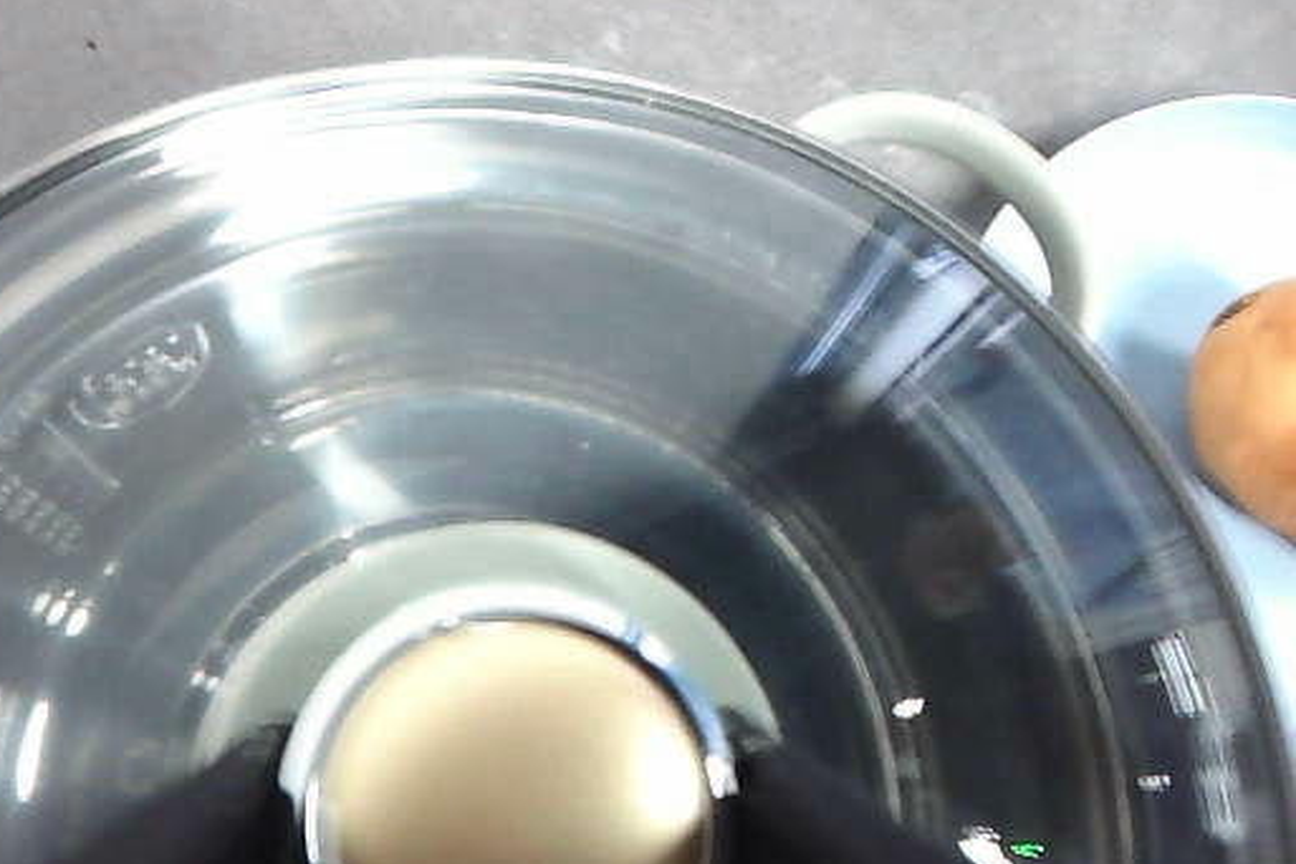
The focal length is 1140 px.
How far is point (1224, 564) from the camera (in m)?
0.151
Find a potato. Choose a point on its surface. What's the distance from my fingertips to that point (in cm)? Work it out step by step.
Where the fingertips would meet: pixel (506, 748), depth ≈ 13.3 cm
Potato: pixel (1241, 377), depth ≈ 30.4 cm
Ahead = object depth - fingertip depth = 30.4 - 13.3 = 17.1 cm
Right of the fingertips ≈ 19.4 cm
Down from the fingertips ≈ -6.4 cm
Distance = √(ahead² + right² + down²) = √(17.1² + 19.4² + (-6.4)²) = 26.6 cm
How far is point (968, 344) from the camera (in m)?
0.156
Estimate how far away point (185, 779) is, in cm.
11.2
